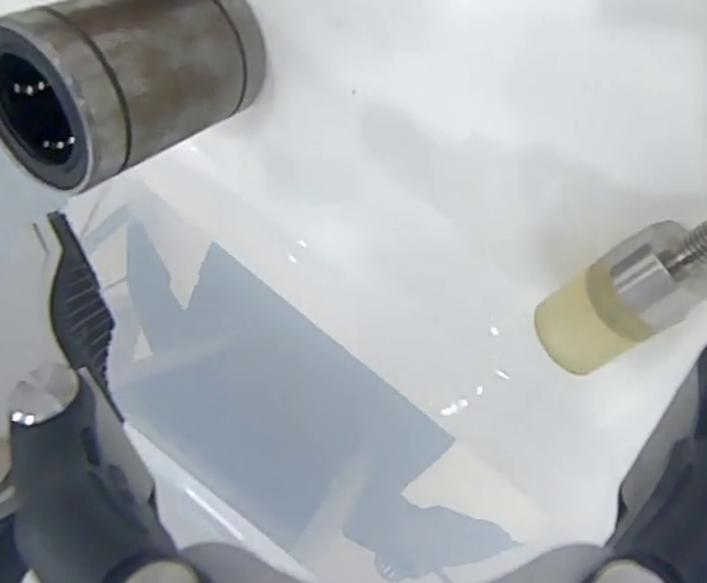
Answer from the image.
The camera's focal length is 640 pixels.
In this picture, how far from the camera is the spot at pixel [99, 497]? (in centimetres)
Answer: 8.1cm or so.
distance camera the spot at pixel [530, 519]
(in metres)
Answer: Approximately 0.271m.
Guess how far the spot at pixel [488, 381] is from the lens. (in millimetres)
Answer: Approximately 239mm.
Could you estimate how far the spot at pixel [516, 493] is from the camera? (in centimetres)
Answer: About 26.8cm from the camera.
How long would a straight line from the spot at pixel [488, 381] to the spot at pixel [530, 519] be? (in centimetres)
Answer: The distance is about 7.2cm.
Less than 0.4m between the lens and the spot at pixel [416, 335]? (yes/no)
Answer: yes
